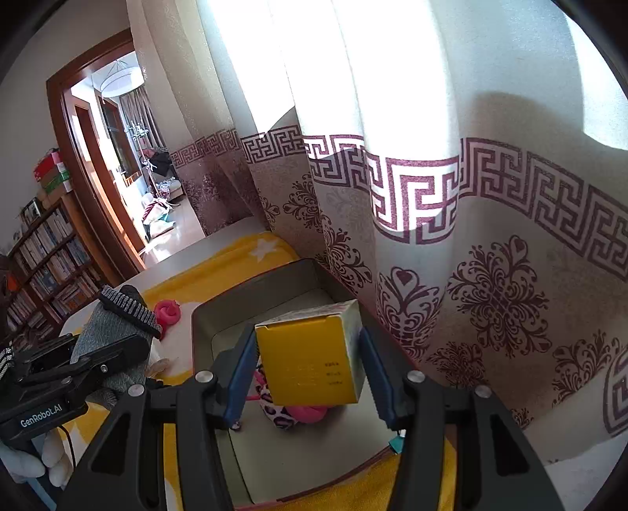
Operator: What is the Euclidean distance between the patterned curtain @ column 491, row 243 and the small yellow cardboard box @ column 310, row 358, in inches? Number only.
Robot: 7.2
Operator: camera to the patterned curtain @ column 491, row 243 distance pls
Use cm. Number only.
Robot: 16.7
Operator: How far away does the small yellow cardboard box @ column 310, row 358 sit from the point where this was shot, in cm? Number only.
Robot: 10.1
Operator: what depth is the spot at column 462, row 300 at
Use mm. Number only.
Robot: 225
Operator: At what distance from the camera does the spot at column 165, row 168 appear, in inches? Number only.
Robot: 142.8
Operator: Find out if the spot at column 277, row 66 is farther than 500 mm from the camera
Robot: no
